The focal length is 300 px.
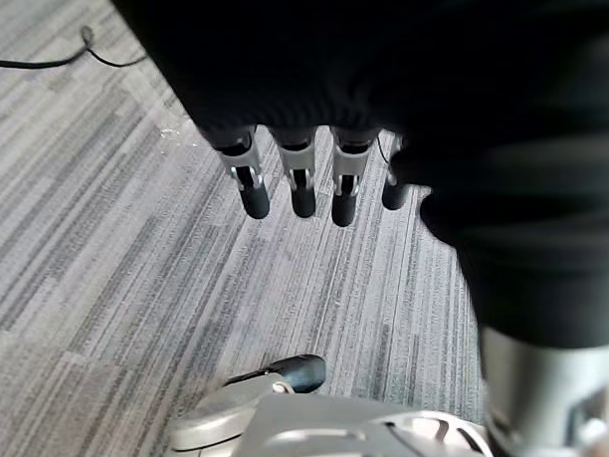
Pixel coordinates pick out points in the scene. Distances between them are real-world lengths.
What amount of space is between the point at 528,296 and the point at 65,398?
2.043ft

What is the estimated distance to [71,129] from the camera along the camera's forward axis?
2.154 feet

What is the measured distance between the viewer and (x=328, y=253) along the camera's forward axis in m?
0.63

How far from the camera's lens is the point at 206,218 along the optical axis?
61.9cm

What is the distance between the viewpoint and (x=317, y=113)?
0.245ft

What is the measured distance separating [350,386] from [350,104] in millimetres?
560

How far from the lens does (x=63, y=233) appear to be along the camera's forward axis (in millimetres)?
558

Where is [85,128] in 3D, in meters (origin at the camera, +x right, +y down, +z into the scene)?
(-0.467, -0.211, 0.663)

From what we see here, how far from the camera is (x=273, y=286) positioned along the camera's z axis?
0.58m

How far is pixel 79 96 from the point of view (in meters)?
0.70

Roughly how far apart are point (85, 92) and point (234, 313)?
0.61 m

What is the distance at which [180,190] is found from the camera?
637 mm

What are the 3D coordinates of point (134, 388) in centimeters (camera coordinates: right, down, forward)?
(-26.8, 25.4, 48.1)

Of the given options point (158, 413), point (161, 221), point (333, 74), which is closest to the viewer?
point (333, 74)

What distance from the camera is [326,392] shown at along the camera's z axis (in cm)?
52.1

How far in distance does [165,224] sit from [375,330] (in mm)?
458

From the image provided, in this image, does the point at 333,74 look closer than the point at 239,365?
Yes

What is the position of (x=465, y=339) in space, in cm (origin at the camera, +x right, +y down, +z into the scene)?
(32.2, 22.1, 59.1)

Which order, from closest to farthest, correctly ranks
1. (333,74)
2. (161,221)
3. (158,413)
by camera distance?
(333,74) → (158,413) → (161,221)

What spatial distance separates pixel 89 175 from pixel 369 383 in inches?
26.48

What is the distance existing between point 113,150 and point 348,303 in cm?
58.1

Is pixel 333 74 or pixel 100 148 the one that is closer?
pixel 333 74

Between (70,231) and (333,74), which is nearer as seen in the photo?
(333,74)
